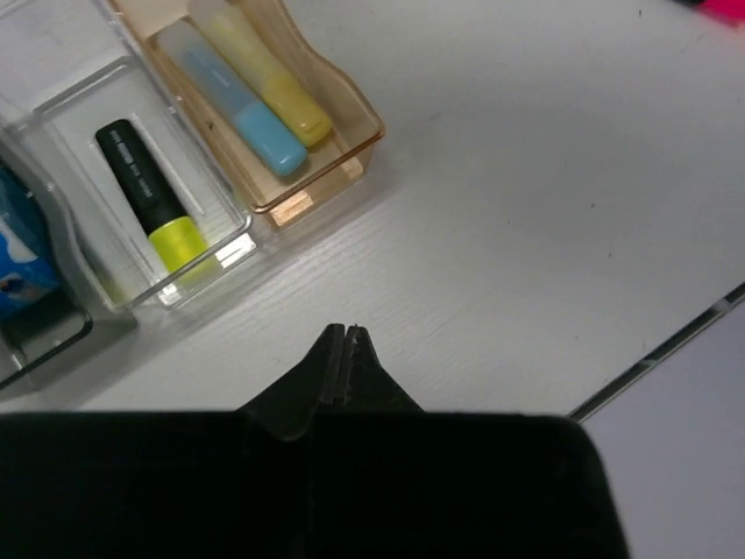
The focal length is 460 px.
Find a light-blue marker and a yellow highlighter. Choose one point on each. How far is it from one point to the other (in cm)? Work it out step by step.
Light-blue marker: pixel (262, 131), depth ≈ 27.3 cm
Yellow highlighter: pixel (221, 22), depth ≈ 29.2 cm
Difference in the image plane ≈ 8.3 cm
Depth difference = 29.2 - 27.3 = 1.9 cm
Total distance = sqrt(difference in the image plane^2 + depth difference^2) = sqrt(8.3^2 + 1.9^2) = 8.5 cm
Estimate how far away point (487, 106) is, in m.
0.306
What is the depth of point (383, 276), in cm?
29.1
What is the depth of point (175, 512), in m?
0.030
